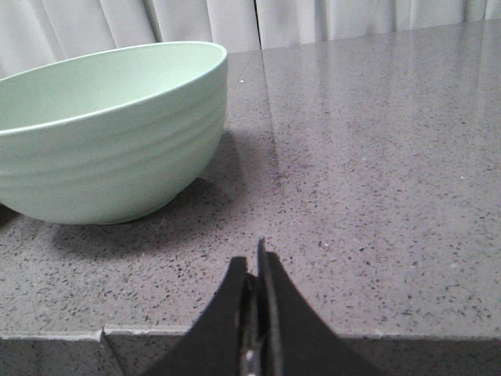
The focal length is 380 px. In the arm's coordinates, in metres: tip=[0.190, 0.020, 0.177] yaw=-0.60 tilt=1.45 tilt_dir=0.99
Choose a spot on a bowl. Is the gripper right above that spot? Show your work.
Bowl: at (108, 132)
Going straight down, the gripper lands: below the picture
Offset right in the picture ≈ -0.072 m
Offset up in the picture ≈ 0.100 m
Picture right, in the arm's axes = (cos(yaw), sin(yaw)) = (cos(-0.60), sin(-0.60)) = (0.825, -0.565)
Picture up, in the arm's axes = (-sin(yaw), cos(yaw)) = (0.565, 0.825)
Move = offset right × picture right + offset up × picture up = -0.072 × (0.825, -0.565) + 0.100 × (0.565, 0.825) = (-0.003, 0.123) m
Target = tip + move = (0.190, 0.020) + (-0.003, 0.123) = (0.187, 0.143) m
Length of the move = √((-0.003)² + 0.123²) = 0.123 m
Lined up (within 0.02 m)? 0.123 ≥ 0.02, so no
